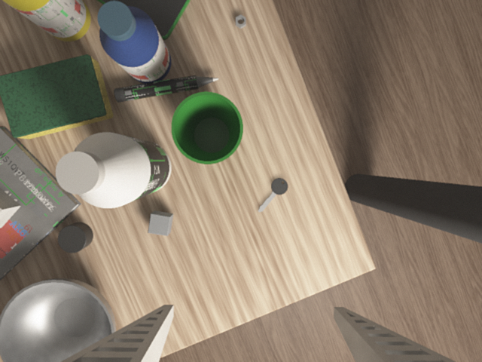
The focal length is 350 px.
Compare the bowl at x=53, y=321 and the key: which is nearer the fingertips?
The closer one is the key.
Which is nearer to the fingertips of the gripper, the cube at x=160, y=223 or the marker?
Go with the cube.
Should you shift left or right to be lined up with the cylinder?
Going by the photo, left.
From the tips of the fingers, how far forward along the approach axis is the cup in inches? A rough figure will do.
It's 11 inches.
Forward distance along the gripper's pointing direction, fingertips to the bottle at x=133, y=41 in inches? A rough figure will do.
That'd be 7 inches.
